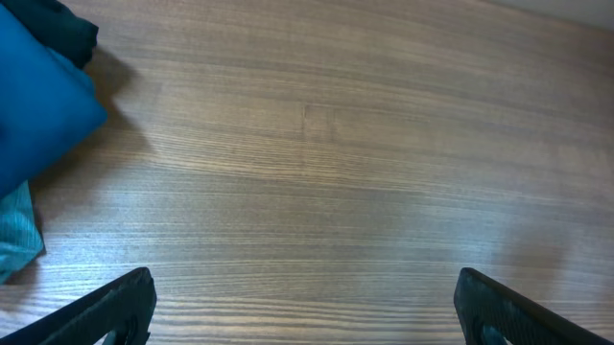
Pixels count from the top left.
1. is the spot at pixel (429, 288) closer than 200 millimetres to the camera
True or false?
False
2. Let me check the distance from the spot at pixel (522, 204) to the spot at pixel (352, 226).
238 millimetres
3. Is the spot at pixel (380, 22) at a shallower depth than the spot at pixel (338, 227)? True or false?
False
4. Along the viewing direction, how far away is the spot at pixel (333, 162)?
354 millimetres
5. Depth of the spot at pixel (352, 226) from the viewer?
331 millimetres
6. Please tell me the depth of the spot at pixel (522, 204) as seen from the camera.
397 millimetres
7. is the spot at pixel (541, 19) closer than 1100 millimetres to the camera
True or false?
True
